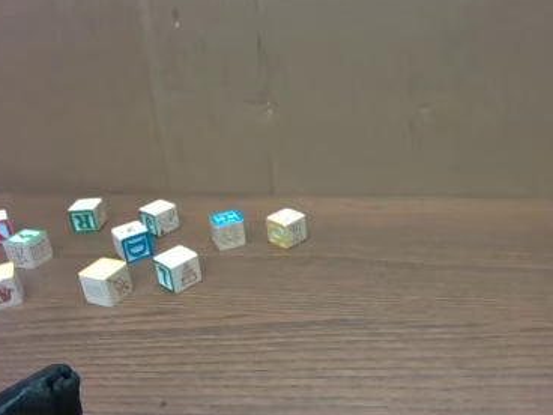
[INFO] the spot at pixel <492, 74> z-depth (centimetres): 52.6
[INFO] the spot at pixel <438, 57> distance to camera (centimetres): 53.2
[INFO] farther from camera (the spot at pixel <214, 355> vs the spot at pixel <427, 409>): spot at pixel <214, 355>
